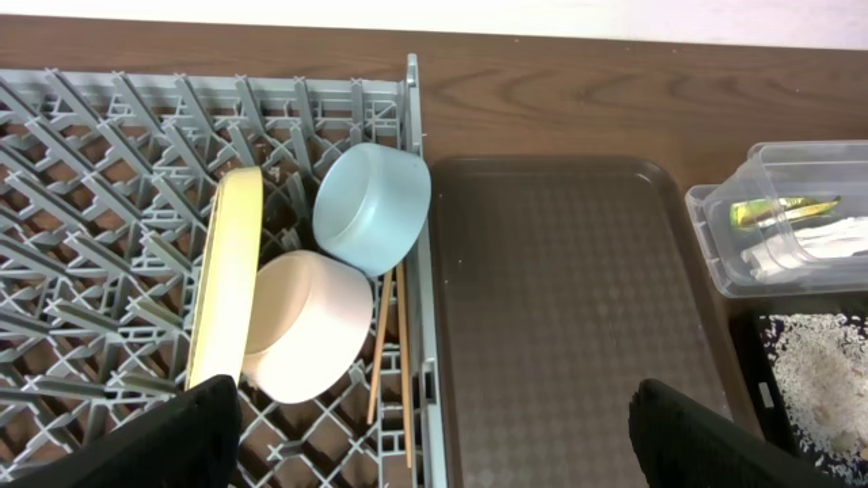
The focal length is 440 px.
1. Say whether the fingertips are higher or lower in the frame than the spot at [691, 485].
higher
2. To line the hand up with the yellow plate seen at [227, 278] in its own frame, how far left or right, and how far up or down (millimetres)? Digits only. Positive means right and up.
[-111, -46]
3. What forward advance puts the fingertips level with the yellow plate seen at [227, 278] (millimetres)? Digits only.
130
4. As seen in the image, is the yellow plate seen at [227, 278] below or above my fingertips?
above
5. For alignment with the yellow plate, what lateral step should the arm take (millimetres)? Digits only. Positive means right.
-111
